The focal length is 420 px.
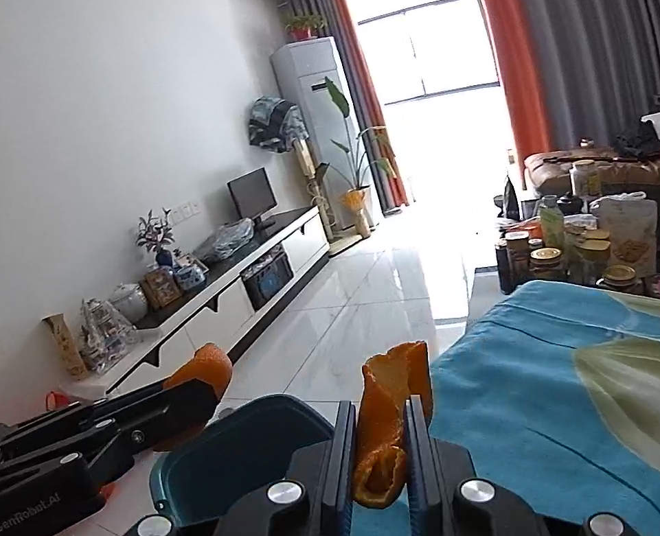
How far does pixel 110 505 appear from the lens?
48.25 inches

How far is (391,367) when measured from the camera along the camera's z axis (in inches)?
5.02

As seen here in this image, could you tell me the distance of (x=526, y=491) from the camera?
200mm

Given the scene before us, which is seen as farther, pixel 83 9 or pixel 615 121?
pixel 615 121

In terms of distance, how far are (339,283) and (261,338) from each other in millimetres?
651

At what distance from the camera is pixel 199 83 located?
8.325ft

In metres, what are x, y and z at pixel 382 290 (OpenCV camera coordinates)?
(0.291, 0.126, 2.351)

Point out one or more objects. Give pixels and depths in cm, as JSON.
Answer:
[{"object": "table", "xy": [648, 453], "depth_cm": 18.4}]

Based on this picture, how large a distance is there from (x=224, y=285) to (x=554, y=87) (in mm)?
2927

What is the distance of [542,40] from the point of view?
9.064 ft

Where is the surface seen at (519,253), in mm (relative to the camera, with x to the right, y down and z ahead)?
(502, -46, 1048)

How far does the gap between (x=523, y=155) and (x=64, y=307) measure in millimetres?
3393

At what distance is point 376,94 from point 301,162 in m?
0.964

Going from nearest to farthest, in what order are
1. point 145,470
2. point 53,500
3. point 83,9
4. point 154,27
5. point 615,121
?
1. point 53,500
2. point 145,470
3. point 83,9
4. point 154,27
5. point 615,121

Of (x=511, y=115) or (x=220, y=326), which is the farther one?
(x=511, y=115)

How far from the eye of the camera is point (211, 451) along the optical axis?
0.445 metres

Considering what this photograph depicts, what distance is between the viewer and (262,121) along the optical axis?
9.846 ft

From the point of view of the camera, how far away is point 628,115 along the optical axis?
2678mm
